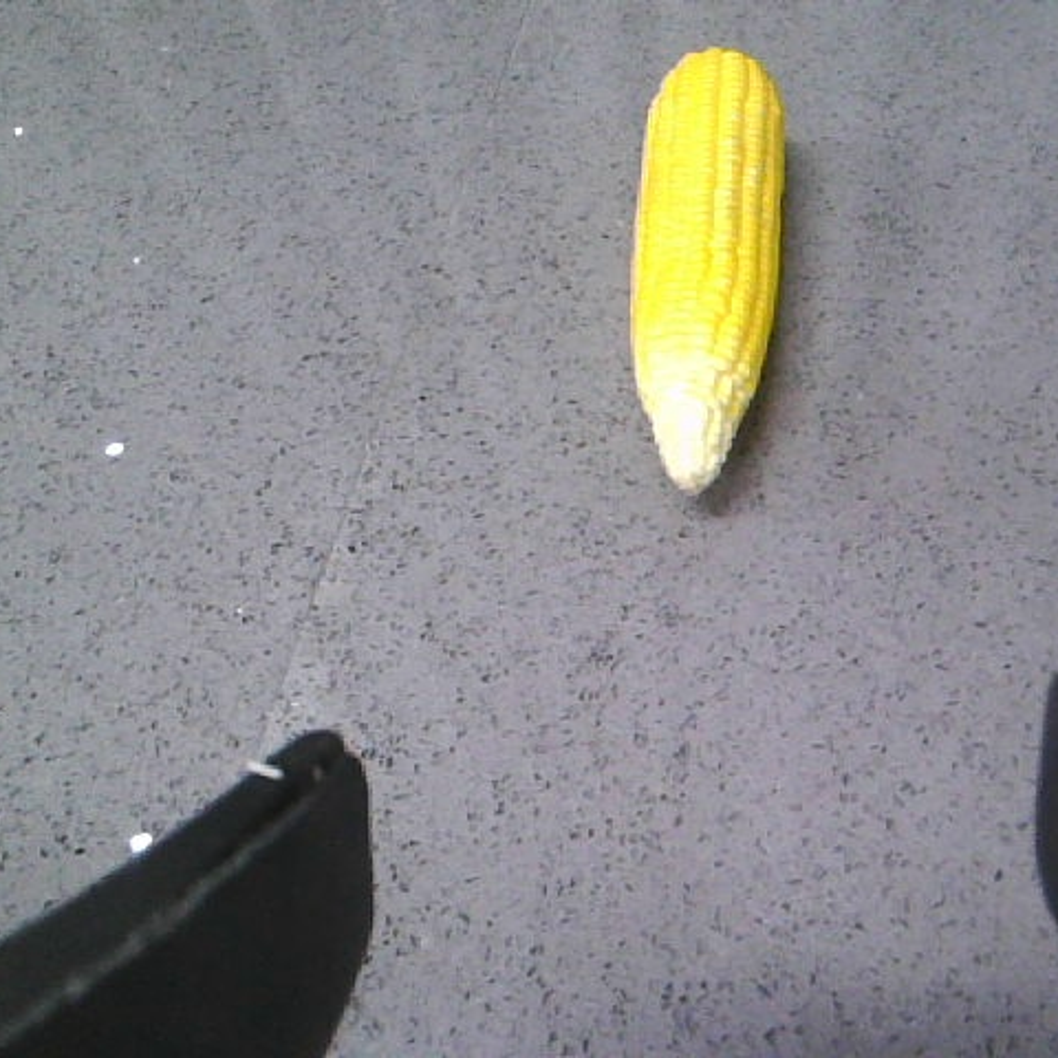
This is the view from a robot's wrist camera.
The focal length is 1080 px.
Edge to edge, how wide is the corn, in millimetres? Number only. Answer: 45
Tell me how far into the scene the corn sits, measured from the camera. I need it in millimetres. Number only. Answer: 354
